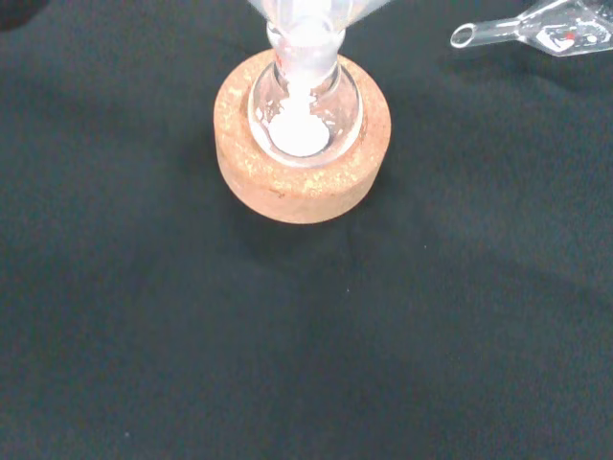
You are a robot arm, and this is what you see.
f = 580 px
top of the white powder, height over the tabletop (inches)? about 2.1 inches
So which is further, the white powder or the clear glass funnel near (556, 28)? the clear glass funnel
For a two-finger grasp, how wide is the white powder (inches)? about 0.8 inches
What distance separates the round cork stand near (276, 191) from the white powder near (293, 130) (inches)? about 1.1 inches
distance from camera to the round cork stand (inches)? about 9.5 inches
